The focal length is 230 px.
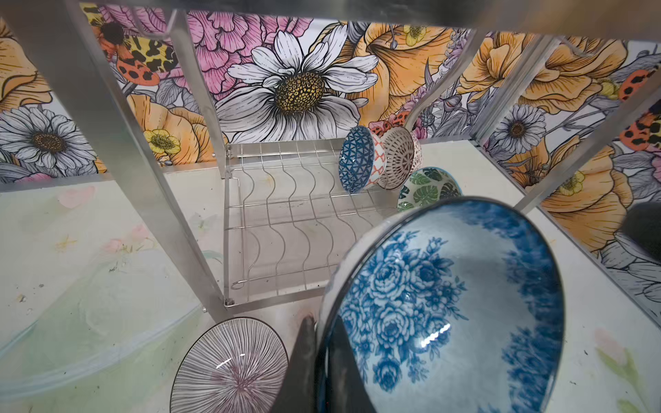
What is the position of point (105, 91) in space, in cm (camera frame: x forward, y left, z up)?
(9.5, 8.9, 4.1)

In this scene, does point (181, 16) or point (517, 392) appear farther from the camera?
point (181, 16)

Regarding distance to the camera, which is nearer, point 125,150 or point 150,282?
point 125,150

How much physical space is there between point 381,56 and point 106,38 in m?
0.455

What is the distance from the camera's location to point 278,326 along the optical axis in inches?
12.81

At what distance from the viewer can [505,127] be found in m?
0.659

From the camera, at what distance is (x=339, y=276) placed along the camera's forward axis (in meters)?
0.085

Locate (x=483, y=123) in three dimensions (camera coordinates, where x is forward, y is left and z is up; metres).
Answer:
(0.689, -0.479, 0.209)

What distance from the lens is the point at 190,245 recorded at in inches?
7.06

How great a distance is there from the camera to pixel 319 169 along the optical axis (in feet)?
1.609

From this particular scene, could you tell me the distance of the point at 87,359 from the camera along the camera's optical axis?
0.909 ft

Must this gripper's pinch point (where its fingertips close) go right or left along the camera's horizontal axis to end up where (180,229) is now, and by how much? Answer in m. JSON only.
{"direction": "left", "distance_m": 0.099}

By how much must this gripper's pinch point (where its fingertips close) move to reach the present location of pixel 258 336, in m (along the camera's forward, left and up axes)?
(0.181, 0.074, -0.101)

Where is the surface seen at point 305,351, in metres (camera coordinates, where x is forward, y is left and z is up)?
(0.071, 0.005, -0.044)

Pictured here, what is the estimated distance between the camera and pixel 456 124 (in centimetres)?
68.3

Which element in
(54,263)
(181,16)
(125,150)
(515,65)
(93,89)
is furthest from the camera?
(515,65)

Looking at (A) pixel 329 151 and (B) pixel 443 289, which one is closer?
(B) pixel 443 289

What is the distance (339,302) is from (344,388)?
0.022 metres

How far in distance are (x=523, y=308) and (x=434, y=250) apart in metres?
0.047

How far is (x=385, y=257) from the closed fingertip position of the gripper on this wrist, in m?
0.054

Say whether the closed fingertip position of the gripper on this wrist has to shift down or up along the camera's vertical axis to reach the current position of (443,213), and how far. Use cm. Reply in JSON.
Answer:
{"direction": "up", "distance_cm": 4.5}

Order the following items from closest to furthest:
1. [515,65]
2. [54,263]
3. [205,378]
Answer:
[205,378], [54,263], [515,65]

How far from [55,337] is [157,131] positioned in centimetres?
32.5

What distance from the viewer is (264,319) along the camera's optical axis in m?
0.329

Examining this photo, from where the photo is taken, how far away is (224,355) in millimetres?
275

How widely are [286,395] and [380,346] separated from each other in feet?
0.295

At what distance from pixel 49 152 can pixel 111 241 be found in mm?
219
